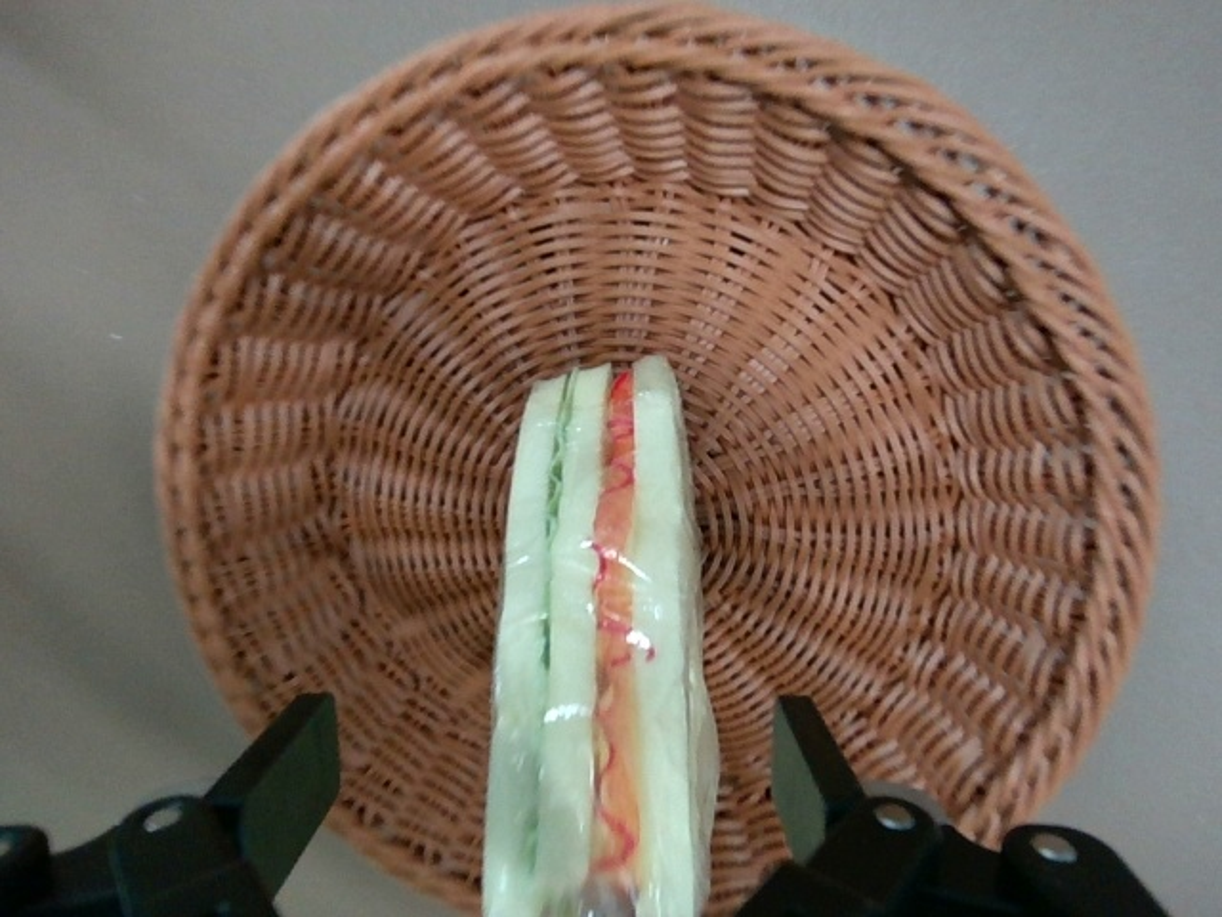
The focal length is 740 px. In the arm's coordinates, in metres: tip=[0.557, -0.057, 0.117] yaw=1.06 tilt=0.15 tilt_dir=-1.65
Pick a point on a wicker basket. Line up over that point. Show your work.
Wicker basket: at (917, 383)
Spot straight below the gripper: (575, 669)
Gap right in the picture ≈ 0.096 m
Gap up in the picture ≈ 0.060 m
Picture right, in the arm's axes = (cos(yaw), sin(yaw)) = (cos(1.06), sin(1.06)) = (0.489, 0.872)
Picture up, in the arm's axes = (-sin(yaw), cos(yaw)) = (-0.872, 0.489)
Move = gap right · picture right + gap up · picture up = 0.096 · (0.489, 0.872) + 0.060 · (-0.872, 0.489) = (-0.005, 0.113) m
Goal = tip + move = (0.557, -0.057) + (-0.005, 0.113) = (0.552, 0.056) m
Distance to move = √((-0.005)² + 0.113²) = 0.113 m
Already lined up (within 0.02 m)? 0.113 ≥ 0.02, so no
